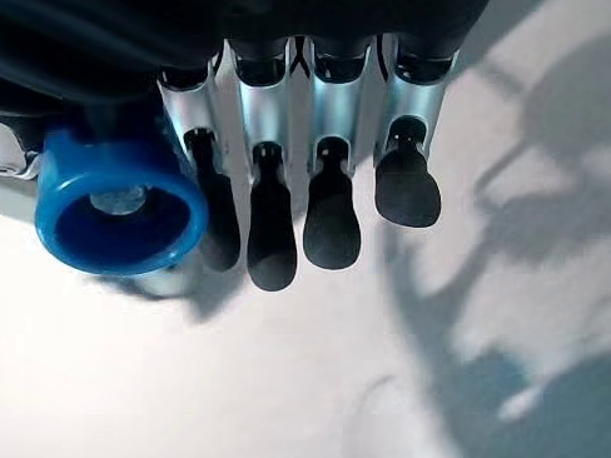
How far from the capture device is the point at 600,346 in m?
0.239

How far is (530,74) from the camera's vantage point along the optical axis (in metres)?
0.313

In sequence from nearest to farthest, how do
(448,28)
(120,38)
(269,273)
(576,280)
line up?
(120,38), (448,28), (269,273), (576,280)

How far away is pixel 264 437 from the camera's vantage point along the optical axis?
0.328m

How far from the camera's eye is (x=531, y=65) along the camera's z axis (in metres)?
0.315

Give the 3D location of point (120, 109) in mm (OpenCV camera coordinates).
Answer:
(-33, -21, 70)

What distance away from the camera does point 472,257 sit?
0.291 meters

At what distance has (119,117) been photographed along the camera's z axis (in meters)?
0.070

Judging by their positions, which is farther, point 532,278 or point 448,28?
point 532,278

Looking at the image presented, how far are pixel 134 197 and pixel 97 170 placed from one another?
1.8cm

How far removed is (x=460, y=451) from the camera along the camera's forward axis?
0.256 metres

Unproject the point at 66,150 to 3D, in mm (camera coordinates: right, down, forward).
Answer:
(-43, -14, 71)

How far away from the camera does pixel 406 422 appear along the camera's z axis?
10.92 inches

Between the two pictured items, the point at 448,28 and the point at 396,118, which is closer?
the point at 448,28

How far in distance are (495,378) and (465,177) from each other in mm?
147

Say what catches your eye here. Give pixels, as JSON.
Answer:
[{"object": "blue handle", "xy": [120, 208]}]

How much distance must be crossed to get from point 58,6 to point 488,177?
1.009 ft
